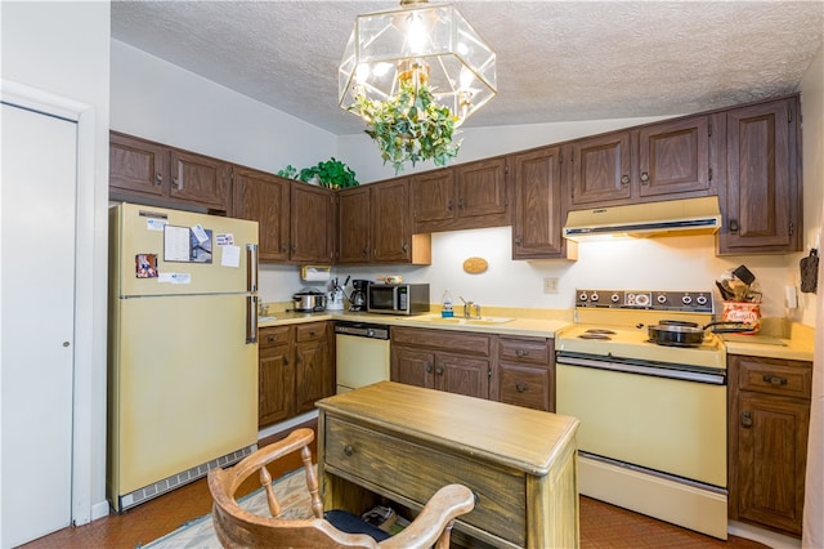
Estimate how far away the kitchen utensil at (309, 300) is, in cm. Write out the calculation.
Edges: (292, 300), (326, 300)
True size ~ 36.0 cm
Size in the image = 326 - 292 = 34 px
Focal length ~ 380 px
Distance = focal length * true size / size in the image = 380 * 36.0 / 34 = 402.4 cm
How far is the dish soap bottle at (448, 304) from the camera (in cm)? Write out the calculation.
Edges: (447, 290), (447, 318)
True size ~ 25.9 cm
Size in the image = 318 - 290 = 28 px
Distance = focal length * true size / size in the image = 380 * 25.9 / 28 = 351.5 cm
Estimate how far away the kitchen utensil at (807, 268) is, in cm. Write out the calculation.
Edges: (811, 248), (807, 293)
True size ~ 22.4 cm
Size in the image = sqrt((811 - 807)**2 + (293 - 248)**2) = 45 px
Distance = focal length * true size / size in the image = 380 * 22.4 / 45 = 189.2 cm
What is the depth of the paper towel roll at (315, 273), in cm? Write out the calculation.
Edges: (300, 273), (331, 274)
True size ~ 32.8 cm
Size in the image = sqrt((331 - 300)**2 + (274 - 273)**2) = 31 px
Distance = focal length * true size / size in the image = 380 * 32.8 / 31 = 402.1 cm
